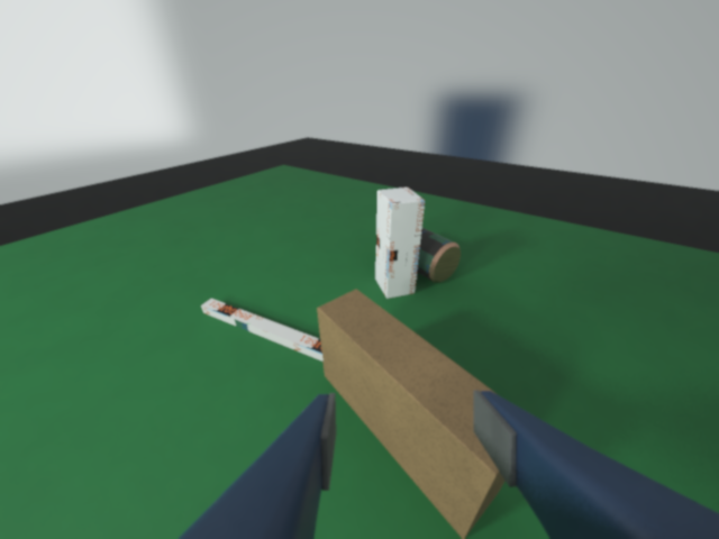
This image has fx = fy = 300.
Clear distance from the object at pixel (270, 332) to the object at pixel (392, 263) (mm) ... 119
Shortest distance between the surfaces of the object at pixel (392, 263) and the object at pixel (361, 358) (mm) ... 112
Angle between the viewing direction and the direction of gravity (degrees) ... 57
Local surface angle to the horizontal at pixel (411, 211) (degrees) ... 90
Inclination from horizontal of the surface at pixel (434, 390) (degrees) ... 0
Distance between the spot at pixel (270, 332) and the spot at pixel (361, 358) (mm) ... 166
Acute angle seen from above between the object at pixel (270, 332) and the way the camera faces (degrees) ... 63
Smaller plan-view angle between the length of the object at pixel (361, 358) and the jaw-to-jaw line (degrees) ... 52
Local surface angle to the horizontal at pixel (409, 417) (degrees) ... 90
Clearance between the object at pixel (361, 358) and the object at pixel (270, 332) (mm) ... 4
